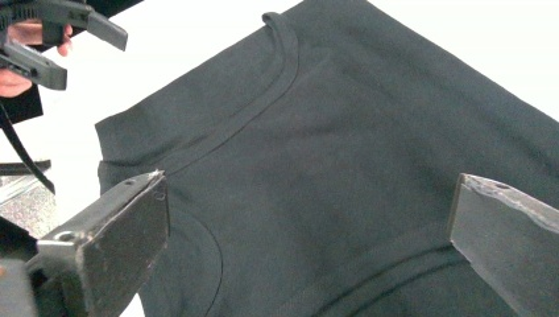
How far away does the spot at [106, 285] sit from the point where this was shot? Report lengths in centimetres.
About 6.0 centimeters
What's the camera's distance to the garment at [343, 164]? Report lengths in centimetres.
About 22.7 centimeters
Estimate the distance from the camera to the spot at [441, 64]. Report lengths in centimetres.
About 25.6 centimeters
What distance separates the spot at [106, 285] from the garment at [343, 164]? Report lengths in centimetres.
About 19.0 centimeters
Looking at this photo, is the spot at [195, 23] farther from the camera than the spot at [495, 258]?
Yes
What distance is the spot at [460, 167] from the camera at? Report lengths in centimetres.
About 20.6 centimeters
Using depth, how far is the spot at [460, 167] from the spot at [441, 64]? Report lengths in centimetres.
About 10.5 centimeters
